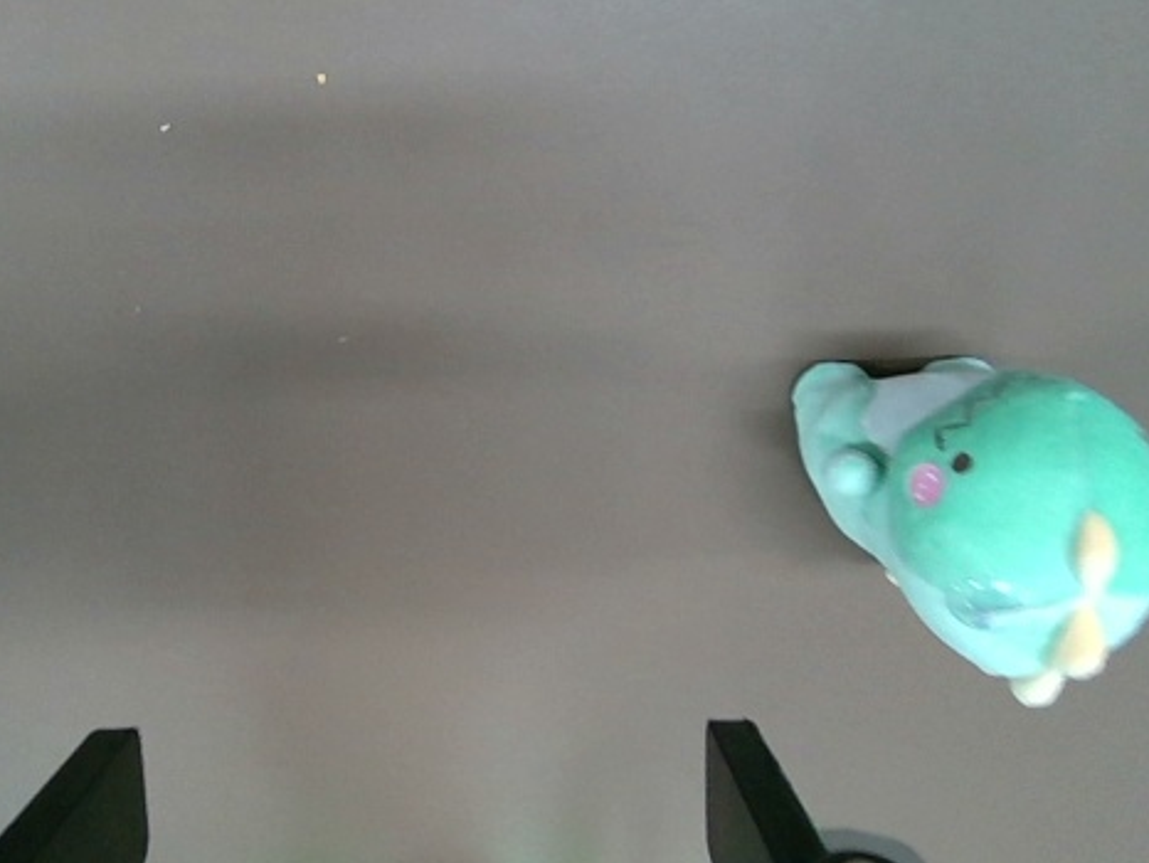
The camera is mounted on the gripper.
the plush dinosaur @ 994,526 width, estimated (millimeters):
148
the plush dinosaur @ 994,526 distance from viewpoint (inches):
13.9
